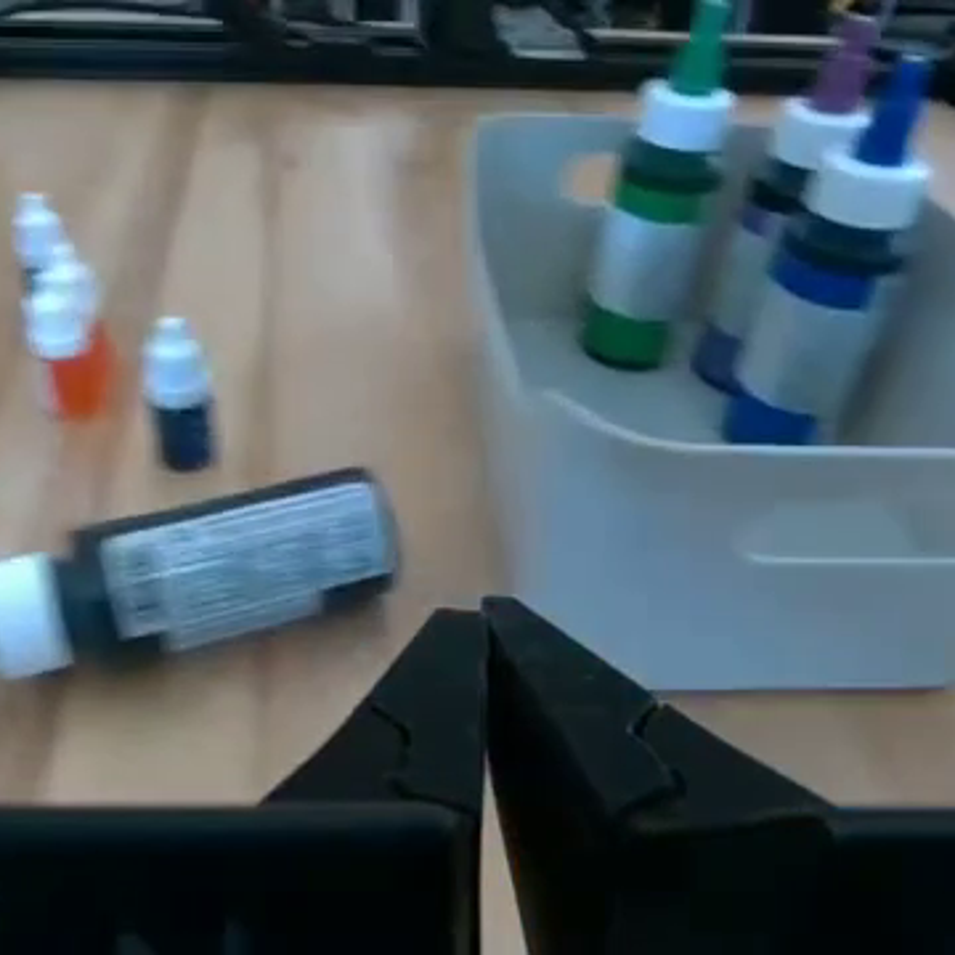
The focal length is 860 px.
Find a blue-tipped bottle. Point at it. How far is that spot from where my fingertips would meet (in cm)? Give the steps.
Where the fingertips would meet: at (481, 629), depth ≈ 10.9 cm
Blue-tipped bottle: at (836, 263), depth ≈ 23.6 cm
Ahead = object depth - fingertip depth = 23.6 - 10.9 = 12.7 cm
Right of the fingertips ≈ 11.0 cm
Down from the fingertips ≈ -7.9 cm
Distance = √(ahead² + right² + down²) = √(12.7² + 11.0² + (-7.9)²) = 18.6 cm
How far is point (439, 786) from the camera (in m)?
0.06
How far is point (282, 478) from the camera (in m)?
0.27
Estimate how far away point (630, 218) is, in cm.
28.6
